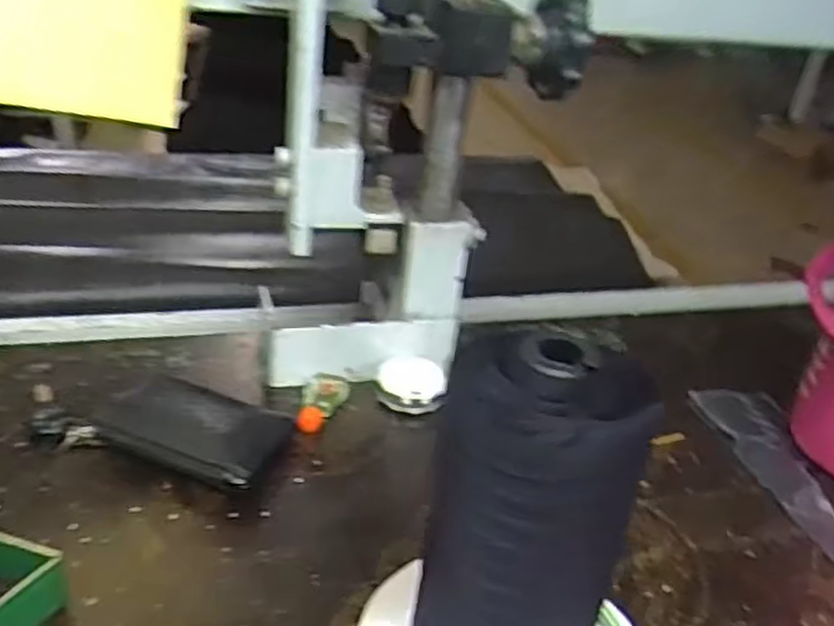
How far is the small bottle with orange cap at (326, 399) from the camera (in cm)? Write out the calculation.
Edge pixels: (342, 377), (297, 428)
True size ≈ 4.7 cm
Apparent size = √((342 − 297)² + (428 − 377)²) = 68 px
Focal length ≈ 770 px
Depth = focal length × true size ÷ apparent size = 770 × 4.7 ÷ 68 = 53.2 cm
